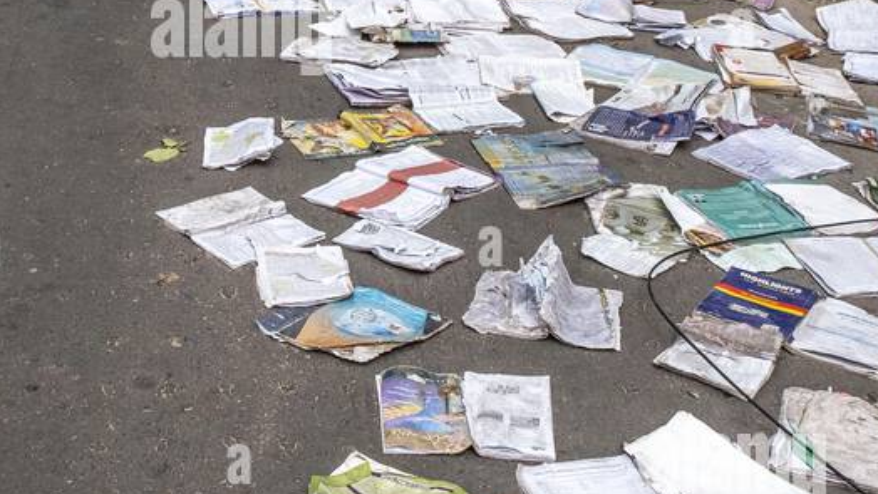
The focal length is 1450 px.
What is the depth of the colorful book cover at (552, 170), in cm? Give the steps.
Edges: (472, 142), (615, 180)
Physical span ≈ 39.8 cm
Apparent span = sqrt((615 - 472)^2 + (180 - 142)^2) = 148 px
Depth = focal length * physical span / apparent span = 1450 * 39.8 / 148 = 389.9 cm
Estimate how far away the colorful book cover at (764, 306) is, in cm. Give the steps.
Edges: (710, 289), (806, 316)
Physical span ≈ 22.5 cm
Apparent span = sqrt((806 - 710)^2 + (316 - 289)^2) = 100 px
Depth = focal length * physical span / apparent span = 1450 * 22.5 / 100 = 326.2 cm
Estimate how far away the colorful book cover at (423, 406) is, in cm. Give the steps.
Edges: (378, 411), (466, 411)
Physical span ≈ 17.3 cm
Apparent span = 466 - 378 = 88 px
Depth = focal length * physical span / apparent span = 1450 * 17.3 / 88 = 285.1 cm
